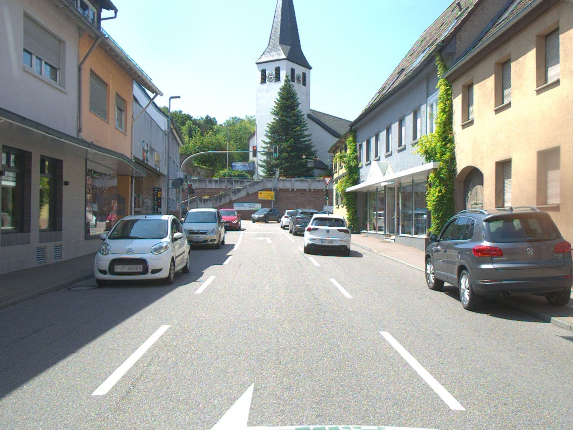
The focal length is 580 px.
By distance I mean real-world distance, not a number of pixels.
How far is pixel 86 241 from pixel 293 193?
57.0m

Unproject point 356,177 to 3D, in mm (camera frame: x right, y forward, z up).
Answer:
(4414, 36500, 2252)

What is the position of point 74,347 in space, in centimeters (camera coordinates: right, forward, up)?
(-245, 681, -146)

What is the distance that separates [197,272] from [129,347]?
26.7 feet

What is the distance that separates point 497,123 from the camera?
52.2 ft

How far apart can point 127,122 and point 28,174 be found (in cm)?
1024

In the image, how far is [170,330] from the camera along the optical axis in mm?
7645

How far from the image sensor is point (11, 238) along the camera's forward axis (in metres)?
13.6

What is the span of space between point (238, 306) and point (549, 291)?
5.33 m

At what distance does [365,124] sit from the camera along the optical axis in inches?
1368

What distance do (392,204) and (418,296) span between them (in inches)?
786

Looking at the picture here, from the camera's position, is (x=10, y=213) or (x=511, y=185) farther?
(x=511, y=185)

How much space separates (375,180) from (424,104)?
578 centimetres

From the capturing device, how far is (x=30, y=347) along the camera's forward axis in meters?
6.84

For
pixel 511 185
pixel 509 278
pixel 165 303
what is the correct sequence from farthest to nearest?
pixel 511 185, pixel 165 303, pixel 509 278

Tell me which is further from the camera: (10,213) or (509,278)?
(10,213)

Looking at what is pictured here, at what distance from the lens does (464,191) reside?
768 inches

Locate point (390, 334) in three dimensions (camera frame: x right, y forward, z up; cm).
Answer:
(136, 754, -150)

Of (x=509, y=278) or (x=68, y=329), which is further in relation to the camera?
(x=509, y=278)

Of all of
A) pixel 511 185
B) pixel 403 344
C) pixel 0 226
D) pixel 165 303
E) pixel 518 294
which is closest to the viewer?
pixel 403 344

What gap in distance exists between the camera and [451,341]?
23.8 ft

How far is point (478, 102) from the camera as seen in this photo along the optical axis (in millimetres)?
17373

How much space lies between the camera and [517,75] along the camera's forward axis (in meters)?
14.6
